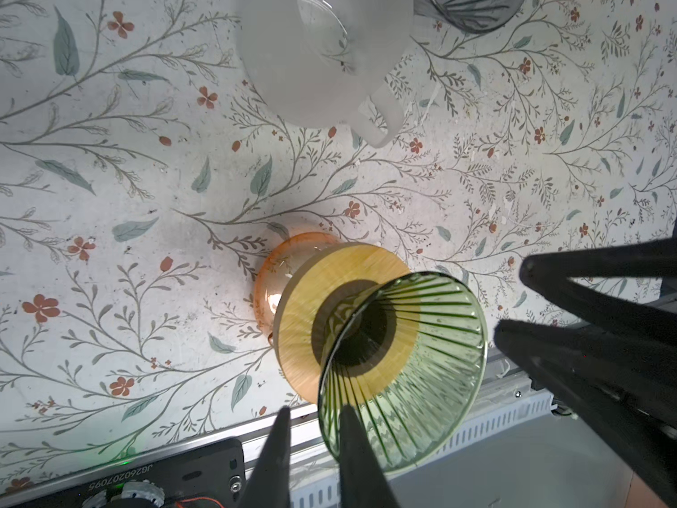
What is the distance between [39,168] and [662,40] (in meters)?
0.715

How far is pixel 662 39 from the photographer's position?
44.5cm

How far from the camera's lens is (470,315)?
0.532ft

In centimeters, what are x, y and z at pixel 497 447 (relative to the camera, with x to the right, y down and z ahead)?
(22.9, 26.3, 46.4)

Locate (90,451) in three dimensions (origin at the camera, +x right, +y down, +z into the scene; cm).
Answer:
(-19.6, 14.5, 22.3)

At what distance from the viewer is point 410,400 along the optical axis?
0.184m

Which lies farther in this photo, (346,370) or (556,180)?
(556,180)

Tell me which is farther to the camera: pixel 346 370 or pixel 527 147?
pixel 527 147

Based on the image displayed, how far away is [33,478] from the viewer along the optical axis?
0.684 ft

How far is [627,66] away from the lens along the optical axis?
1.390ft

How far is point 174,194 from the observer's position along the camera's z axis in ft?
0.710

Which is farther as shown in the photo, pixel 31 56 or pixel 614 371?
pixel 31 56

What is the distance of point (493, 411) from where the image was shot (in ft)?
1.447

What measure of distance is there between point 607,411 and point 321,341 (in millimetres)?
121

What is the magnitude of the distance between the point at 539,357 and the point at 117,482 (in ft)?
1.028

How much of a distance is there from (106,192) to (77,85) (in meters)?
0.064

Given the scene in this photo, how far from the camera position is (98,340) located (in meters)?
0.211
